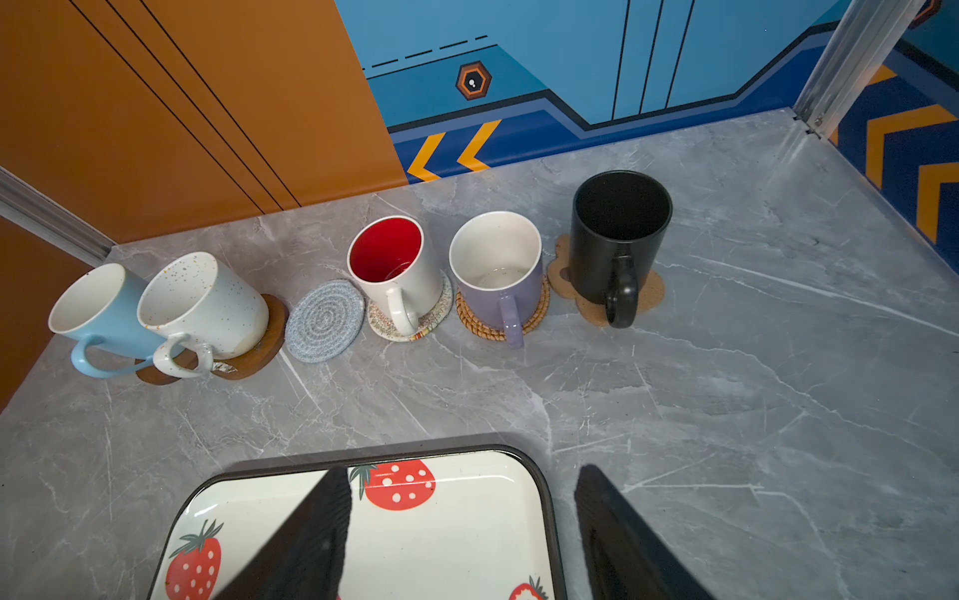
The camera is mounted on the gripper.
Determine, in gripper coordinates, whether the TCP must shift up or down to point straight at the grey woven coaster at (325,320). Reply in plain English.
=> Move the gripper down.
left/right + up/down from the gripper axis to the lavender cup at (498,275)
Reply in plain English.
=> You'd move 3.9 cm right and 7.4 cm down.
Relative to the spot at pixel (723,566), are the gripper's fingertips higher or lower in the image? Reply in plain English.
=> The gripper's fingertips are higher in the image.
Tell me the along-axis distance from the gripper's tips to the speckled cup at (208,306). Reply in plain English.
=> The speckled cup at (208,306) is 24.2 cm ahead.
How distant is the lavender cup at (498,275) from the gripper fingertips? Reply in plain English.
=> The gap is 30.6 cm.
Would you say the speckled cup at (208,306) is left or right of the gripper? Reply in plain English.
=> I'd say left.
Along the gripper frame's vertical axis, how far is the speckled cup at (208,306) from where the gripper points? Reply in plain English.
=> You'd move 8.2 cm down.
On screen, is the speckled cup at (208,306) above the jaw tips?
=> Yes.
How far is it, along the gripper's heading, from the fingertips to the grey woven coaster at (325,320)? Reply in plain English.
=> Something like 30.0 cm.
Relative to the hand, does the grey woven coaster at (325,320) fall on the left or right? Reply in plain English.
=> Left!
